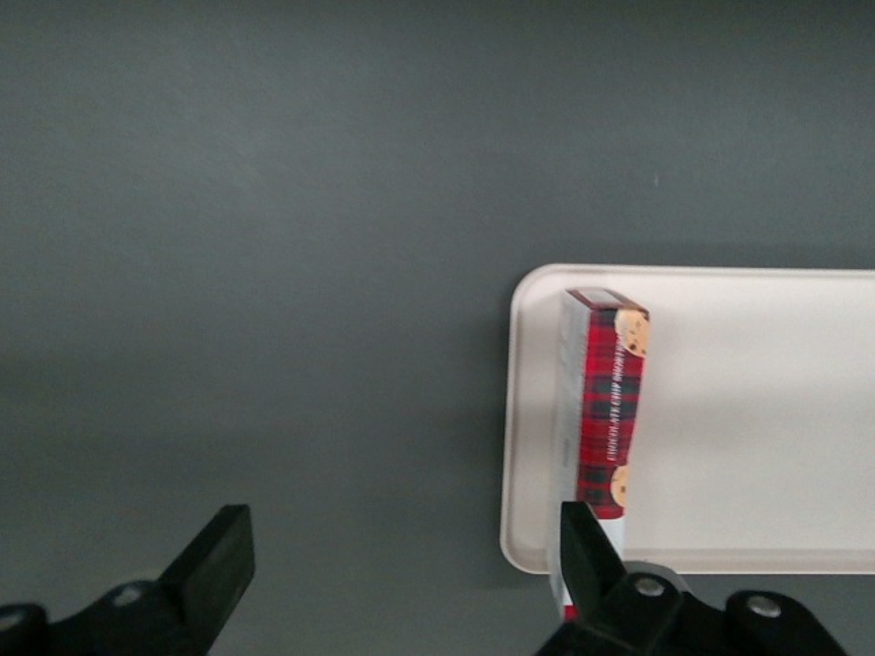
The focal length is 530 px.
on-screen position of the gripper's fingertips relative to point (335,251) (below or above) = below
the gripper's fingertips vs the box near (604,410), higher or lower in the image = lower
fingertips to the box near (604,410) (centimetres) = 18.1
